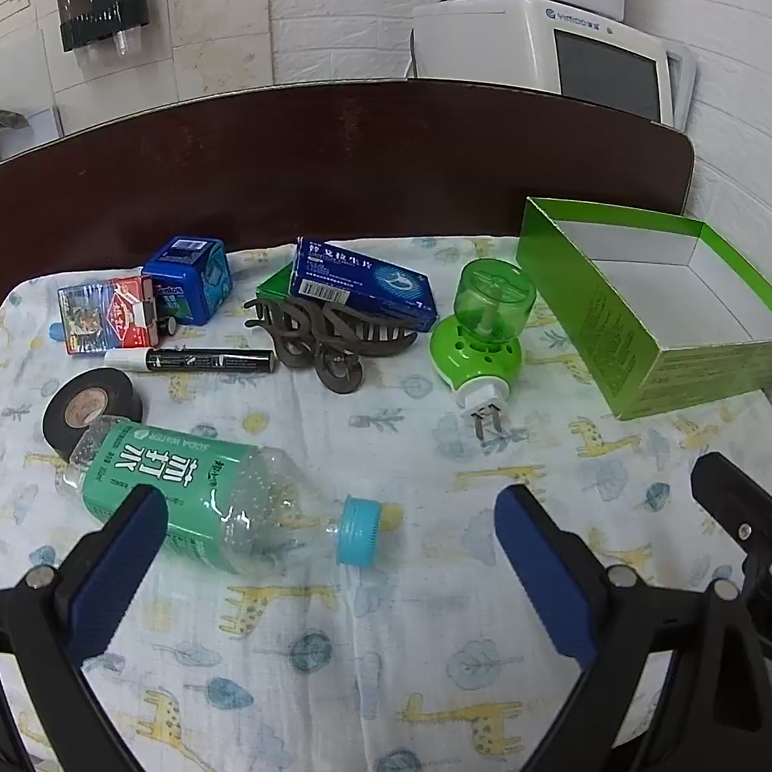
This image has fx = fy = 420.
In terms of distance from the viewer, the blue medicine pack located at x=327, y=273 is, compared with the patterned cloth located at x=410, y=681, farther.
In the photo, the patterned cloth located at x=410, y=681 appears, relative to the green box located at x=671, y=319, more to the left.
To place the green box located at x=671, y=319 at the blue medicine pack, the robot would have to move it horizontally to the left in the image.
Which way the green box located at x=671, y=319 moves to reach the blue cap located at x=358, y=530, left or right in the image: left.
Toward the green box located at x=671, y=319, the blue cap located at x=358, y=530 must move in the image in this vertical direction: up.
